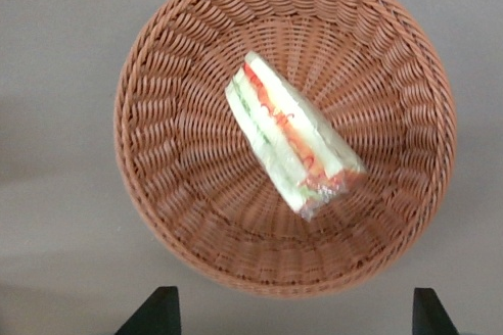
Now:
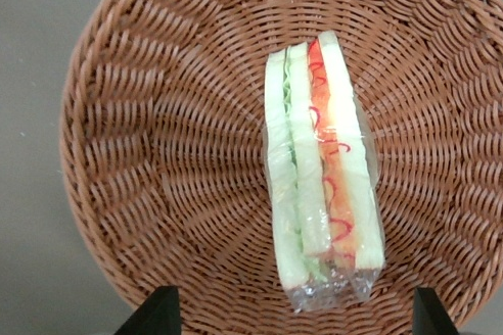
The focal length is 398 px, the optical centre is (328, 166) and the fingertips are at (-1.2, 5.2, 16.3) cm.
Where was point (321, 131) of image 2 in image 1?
[273, 115]
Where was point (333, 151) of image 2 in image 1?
[285, 122]
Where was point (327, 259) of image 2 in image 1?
[310, 183]
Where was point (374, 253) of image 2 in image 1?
[334, 164]
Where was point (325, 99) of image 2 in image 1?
[266, 95]
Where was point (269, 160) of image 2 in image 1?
[253, 148]
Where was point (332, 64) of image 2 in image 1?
[261, 72]
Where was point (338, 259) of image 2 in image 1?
[316, 180]
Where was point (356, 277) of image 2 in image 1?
[332, 184]
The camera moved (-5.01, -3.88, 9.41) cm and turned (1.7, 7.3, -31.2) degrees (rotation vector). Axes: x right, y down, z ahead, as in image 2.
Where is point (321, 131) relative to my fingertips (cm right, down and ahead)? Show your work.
Match in image 1: (273, 115)
Lens distortion: small
Corrected for the turn = (273, 115) rotated by (-1.7, -7.3, 31.2) degrees = (255, 90)
Disparity in x = 255 - 321 = -66 px
Pixels from centre = 255 - 328 = -73 px
Depth = (focal length · move right - pixels from centre · move ahead) / disparity = (398 · (-5.01) - (-73) · 9.41) / (-66) = (-1993.98 - (-686.93)) / (-66) = -1307.05 / (-66) = 19.8 cm
Right of the camera = (x - centre x) · depth / focal length = (321 - 328) · 19.8 / 398 = -0.3 cm
Down from the camera = (y - centre y) · depth / focal length = (131 - 166) · 19.8 / 398 = -1.7 cm
Offset = (right, down, depth) - fingertips = (-0.3, -1.7, 19.8) - (-1.2, 5.2, 16.3) = (0.9, -6.9, 3.5) cm
Between the fingers? no
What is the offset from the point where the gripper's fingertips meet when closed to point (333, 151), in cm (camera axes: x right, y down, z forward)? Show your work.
Match in image 1: (285, 122)
Lens distortion: small
Corrected for the turn = (285, 122) rotated by (-1.7, -7.3, 31.2) degrees = (262, 103)
Disparity in x = 262 - 333 = -71 px
Pixels from centre = 262 - 328 = -66 px
Depth = (focal length · move right - pixels from centre · move ahead) / disparity = (398 · (-5.01) - (-66) · 9.41) / (-71) = (-1993.98 - (-621.06)) / (-71) = -1372.92 / (-71) = 19.3 cm
Right of the camera = (x - centre x) · depth / focal length = (333 - 328) · 19.3 / 398 = 0.2 cm
Down from the camera = (y - centre y) · depth / focal length = (151 - 166) · 19.3 / 398 = -0.7 cm
Offset = (right, down, depth) - fingertips = (0.2, -0.7, 19.3) - (-1.2, 5.2, 16.3) = (1.4, -5.9, 3.0) cm
Between the fingers? no
